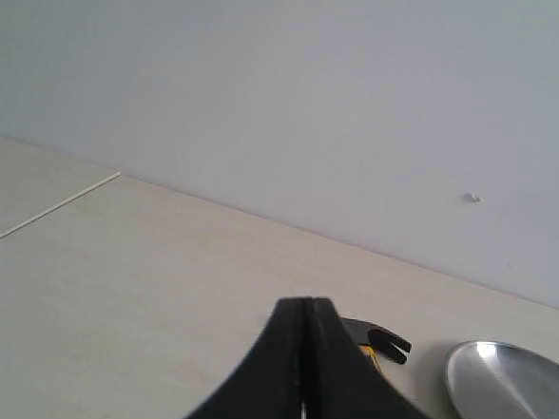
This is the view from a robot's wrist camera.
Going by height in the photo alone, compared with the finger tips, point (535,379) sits lower.
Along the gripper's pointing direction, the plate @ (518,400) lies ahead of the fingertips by 26.8 cm.
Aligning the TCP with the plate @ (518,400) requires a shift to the right.
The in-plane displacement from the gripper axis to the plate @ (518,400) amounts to 21.1 cm to the right and 27.0 cm down.
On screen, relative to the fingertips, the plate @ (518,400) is lower.
